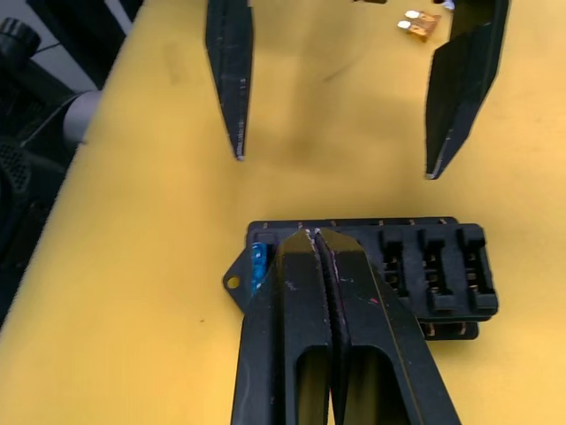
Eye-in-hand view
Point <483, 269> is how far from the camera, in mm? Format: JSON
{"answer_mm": 123}
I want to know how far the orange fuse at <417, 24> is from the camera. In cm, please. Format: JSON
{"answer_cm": 19.4}
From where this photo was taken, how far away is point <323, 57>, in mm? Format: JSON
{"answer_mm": 189}
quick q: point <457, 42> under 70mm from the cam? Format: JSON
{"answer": false}
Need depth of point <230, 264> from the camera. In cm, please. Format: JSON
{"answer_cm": 15.1}
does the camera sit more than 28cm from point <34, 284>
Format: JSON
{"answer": false}
